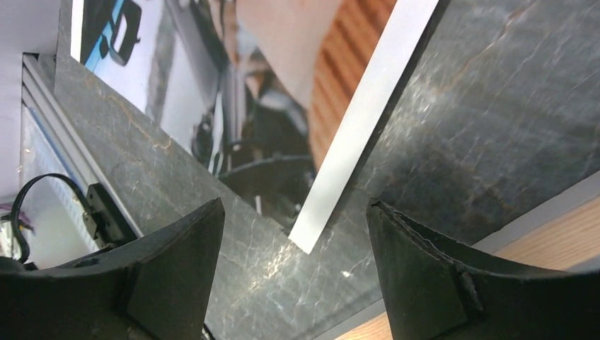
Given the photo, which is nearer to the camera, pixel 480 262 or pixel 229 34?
pixel 480 262

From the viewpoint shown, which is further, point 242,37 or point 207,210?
point 242,37

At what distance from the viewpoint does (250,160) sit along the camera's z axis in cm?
19.4

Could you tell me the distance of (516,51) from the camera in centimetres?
10.9

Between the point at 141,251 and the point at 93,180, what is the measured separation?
32.2cm

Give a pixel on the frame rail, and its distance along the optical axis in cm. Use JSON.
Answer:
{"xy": [559, 244], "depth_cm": 11.3}

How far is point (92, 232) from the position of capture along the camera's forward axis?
1.095ft

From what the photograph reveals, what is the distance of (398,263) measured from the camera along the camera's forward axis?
0.11 m

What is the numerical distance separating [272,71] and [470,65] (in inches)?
3.79

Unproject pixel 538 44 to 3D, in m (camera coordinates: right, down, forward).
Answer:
(0.083, -0.044, 0.105)

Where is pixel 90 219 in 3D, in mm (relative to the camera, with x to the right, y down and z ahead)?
(-226, 52, 329)

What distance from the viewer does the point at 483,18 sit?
0.368 feet

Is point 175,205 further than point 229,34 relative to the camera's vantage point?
Yes

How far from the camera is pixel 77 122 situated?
33.9 cm

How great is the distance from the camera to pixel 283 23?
15.7cm

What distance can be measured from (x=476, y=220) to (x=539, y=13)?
0.258ft

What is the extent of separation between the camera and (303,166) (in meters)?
0.17
